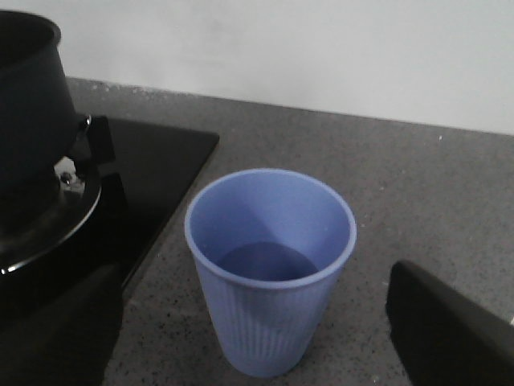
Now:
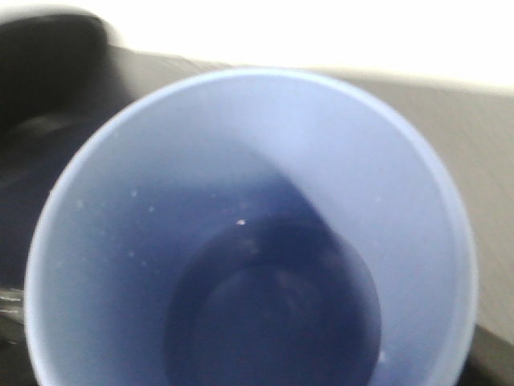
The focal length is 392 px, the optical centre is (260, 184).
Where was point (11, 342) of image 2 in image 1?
on the gripper
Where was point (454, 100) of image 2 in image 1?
[313, 109]
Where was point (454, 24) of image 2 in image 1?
[308, 48]
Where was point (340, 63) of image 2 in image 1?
[225, 77]
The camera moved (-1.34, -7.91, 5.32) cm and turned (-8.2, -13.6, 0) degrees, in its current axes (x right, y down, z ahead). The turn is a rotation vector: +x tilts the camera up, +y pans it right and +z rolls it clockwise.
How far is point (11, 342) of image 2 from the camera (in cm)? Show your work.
Match in image 1: it moves with the camera, so can't triangulate
Depth ≈ 7.5 cm
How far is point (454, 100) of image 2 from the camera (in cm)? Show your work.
Match in image 1: (313, 109)
Lens distortion: small
Corrected for the turn = (313, 109) rotated by (8.2, 13.6, 0) degrees = (417, 41)
Parallax in y = 41 - 100 = -59 px
Pixels from centre = 41 - 184 = -143 px
Depth = (focal length × move down - pixels from centre × move ahead) / parallax = (392 × (-7.91) - (-143) × 5.32) / (-59) = (-3100.72 - (-760.76)) / (-59) = -2339.96 / (-59) = 39.7 cm
